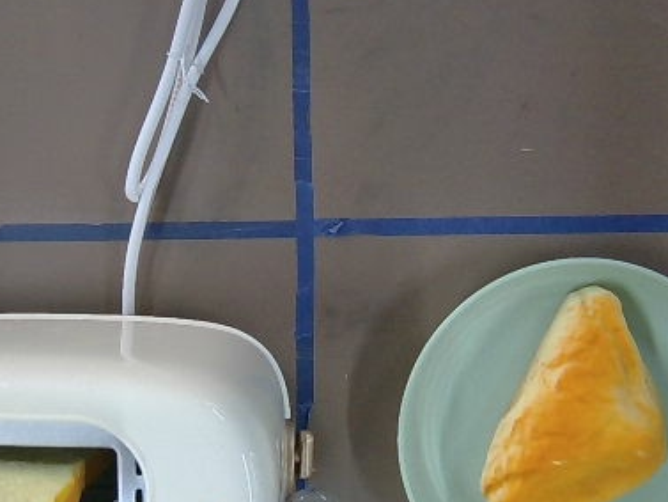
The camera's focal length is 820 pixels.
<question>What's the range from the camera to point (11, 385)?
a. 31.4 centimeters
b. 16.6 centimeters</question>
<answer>a</answer>
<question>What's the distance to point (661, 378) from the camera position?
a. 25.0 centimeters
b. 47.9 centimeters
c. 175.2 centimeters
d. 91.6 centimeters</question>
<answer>b</answer>
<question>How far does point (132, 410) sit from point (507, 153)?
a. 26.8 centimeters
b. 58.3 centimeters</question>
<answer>a</answer>
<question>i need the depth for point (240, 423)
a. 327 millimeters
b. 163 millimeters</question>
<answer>a</answer>
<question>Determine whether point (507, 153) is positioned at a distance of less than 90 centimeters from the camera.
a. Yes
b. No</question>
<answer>a</answer>
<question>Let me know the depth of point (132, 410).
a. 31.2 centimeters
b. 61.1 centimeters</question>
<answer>a</answer>
